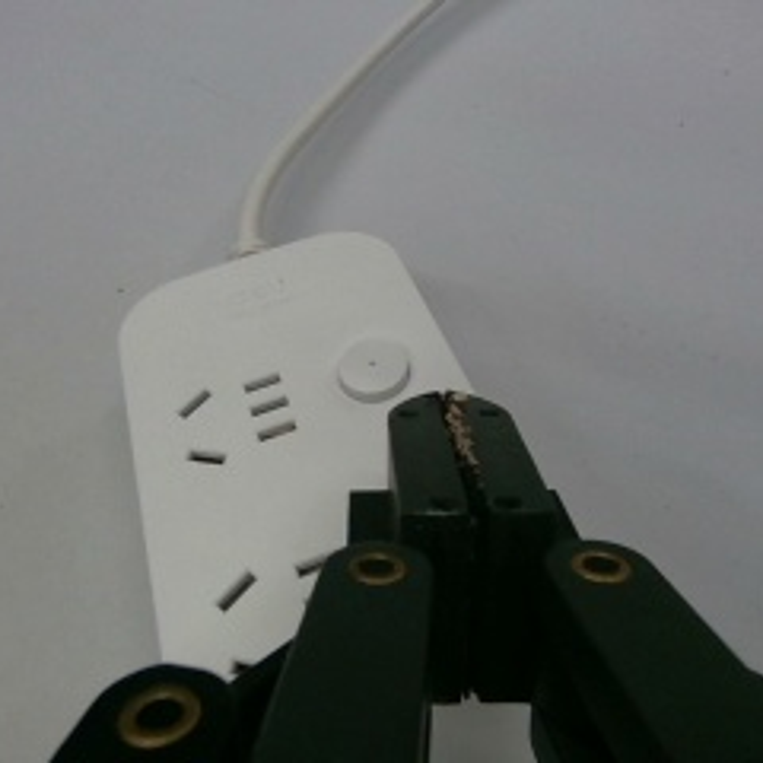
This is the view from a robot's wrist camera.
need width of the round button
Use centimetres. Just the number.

1.4

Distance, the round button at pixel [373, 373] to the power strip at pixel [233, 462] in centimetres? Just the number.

3.2

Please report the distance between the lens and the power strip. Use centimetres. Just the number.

13.2

